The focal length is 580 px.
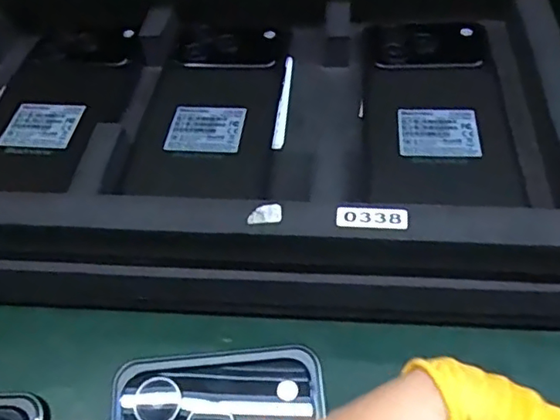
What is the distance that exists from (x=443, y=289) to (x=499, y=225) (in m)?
0.049

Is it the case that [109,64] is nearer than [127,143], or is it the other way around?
[127,143]

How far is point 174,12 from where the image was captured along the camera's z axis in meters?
0.382

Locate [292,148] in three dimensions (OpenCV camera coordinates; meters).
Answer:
(0.007, -0.033, 0.314)

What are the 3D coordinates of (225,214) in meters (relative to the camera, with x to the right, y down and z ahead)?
(-0.024, 0.002, 0.258)

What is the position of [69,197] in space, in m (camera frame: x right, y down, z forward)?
(-0.101, -0.006, 0.276)

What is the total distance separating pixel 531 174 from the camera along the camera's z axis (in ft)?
0.952

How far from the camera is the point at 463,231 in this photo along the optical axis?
0.814 feet

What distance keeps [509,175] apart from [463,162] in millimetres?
23

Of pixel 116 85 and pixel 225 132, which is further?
pixel 116 85

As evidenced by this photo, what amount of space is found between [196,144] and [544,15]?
0.715ft

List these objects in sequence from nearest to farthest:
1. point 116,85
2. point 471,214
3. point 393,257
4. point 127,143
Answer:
point 471,214
point 393,257
point 127,143
point 116,85

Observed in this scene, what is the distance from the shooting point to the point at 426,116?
311mm

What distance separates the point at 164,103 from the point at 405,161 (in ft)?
0.470

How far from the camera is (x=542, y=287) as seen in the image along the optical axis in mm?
267

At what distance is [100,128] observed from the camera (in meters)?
0.301

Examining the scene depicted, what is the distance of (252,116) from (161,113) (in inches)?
2.03

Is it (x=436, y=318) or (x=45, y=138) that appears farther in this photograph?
(x=45, y=138)

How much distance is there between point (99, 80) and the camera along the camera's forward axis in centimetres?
36.0

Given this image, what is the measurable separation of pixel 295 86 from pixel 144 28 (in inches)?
4.19

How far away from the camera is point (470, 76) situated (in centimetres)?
33.1

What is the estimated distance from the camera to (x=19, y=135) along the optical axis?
325mm

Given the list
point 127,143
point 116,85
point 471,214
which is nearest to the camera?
point 471,214
